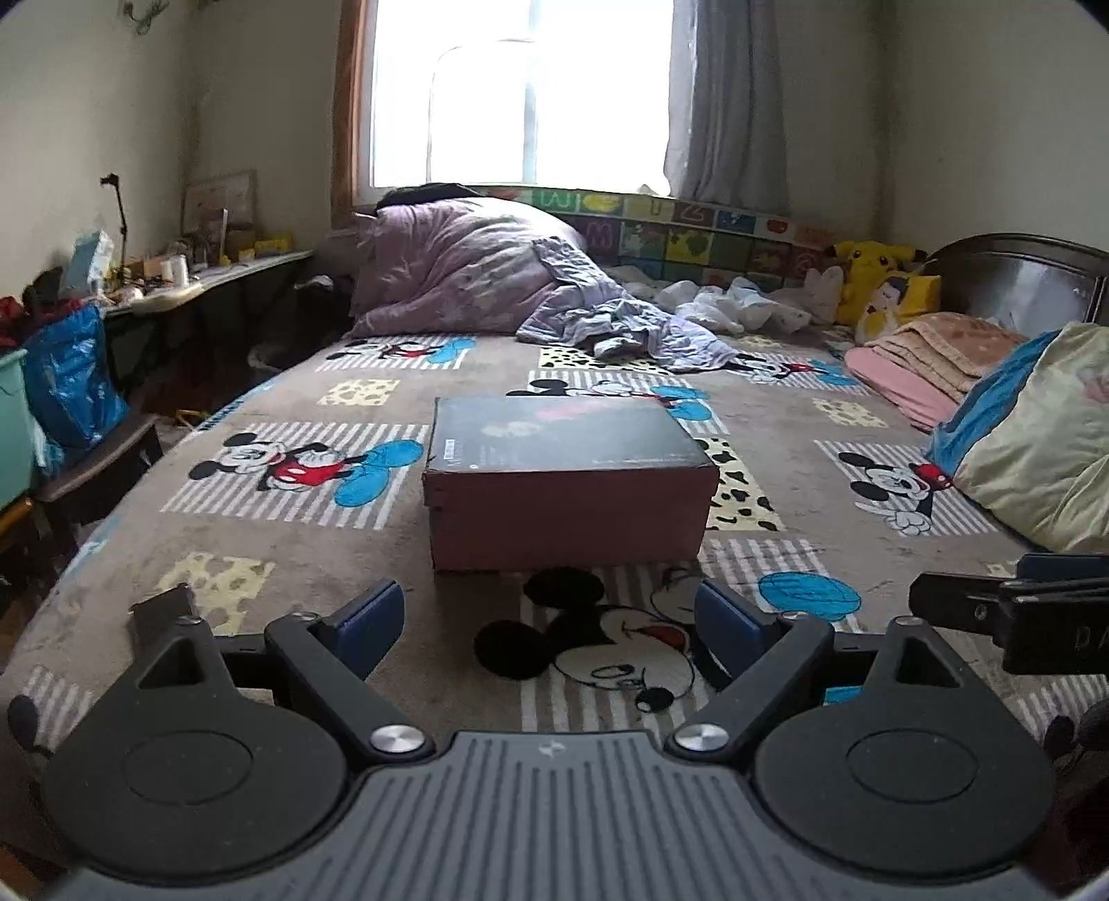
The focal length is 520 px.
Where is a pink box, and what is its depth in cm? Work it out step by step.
Position in the image: (529, 483)
Edges: (423, 484), (717, 480)
Span in the image = sqrt((717 - 423)^2 + (484 - 480)^2) = 294 px
Real span: about 28.2 cm
Depth = focal length * real span / span in the image = 520 * 28.2 / 294 = 49.9 cm
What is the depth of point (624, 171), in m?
1.734
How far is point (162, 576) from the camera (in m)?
0.444
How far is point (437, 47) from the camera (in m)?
1.503
